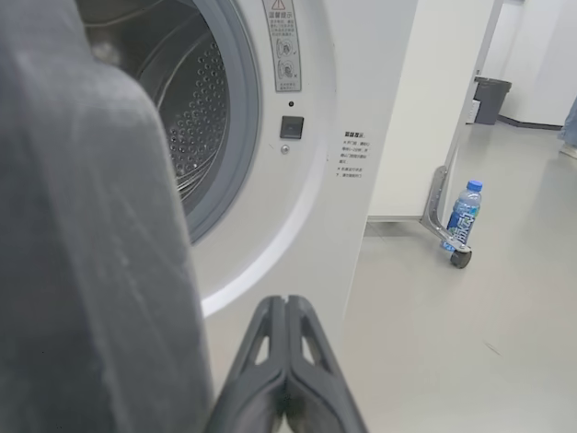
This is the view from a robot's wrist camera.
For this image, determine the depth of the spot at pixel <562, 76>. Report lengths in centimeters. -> roughly 311.6 centimeters
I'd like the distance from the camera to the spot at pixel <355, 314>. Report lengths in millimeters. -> roughly 970 millimeters
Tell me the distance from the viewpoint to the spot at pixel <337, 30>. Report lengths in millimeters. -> roughly 387 millimeters
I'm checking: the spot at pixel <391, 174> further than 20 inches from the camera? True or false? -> true
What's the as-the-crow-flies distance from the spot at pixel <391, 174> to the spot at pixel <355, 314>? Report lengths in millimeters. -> roughly 455 millimeters
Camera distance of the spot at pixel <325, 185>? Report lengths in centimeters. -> roughly 44.8 centimeters
